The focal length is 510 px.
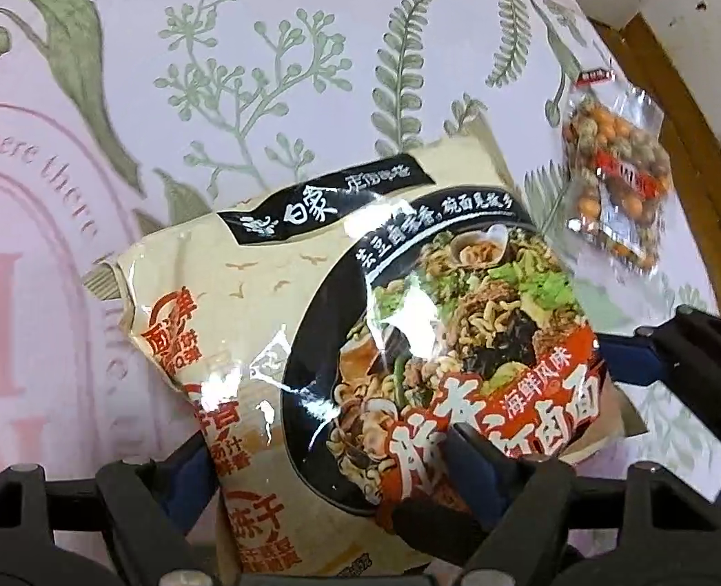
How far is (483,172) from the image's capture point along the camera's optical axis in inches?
7.49

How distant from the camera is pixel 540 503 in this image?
0.079 metres

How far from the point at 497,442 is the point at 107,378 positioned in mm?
167

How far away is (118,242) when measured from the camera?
23.4 cm

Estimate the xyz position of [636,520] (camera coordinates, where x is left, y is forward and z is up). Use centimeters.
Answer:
(-4.4, 6.7, -3.5)

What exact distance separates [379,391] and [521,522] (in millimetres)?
82

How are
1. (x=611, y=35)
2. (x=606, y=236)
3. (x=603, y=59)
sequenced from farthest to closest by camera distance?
(x=611, y=35) > (x=603, y=59) > (x=606, y=236)

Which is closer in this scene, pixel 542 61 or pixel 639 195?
pixel 639 195

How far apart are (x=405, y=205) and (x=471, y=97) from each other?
214mm

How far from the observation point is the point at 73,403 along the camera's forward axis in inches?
7.94

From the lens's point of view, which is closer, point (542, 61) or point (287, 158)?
point (287, 158)

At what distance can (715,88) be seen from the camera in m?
1.211

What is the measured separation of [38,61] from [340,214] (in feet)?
0.817

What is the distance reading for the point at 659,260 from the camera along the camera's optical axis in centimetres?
35.3

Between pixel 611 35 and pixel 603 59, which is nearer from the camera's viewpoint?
pixel 603 59

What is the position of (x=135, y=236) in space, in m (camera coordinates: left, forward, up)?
(0.111, 0.237, 0.029)

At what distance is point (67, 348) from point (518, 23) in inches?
17.43

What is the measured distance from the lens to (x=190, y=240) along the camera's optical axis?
0.148 metres

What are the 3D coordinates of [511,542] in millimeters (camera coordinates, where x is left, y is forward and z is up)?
(-23, 68, -37)

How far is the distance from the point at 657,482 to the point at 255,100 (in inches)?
11.16

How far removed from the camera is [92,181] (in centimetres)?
24.1

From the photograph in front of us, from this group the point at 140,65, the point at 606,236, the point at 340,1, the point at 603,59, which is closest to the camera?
the point at 140,65

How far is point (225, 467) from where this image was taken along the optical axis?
13.1 cm
